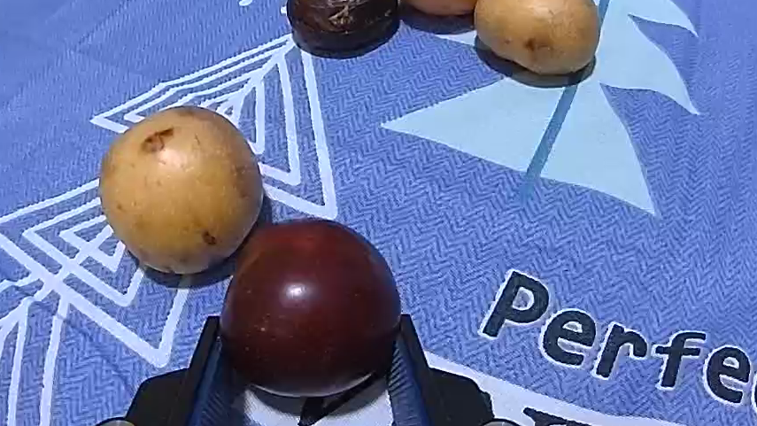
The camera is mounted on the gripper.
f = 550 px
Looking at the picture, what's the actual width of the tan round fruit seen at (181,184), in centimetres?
4 cm, roughly.
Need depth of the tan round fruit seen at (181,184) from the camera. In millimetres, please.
Maybe 128 mm.
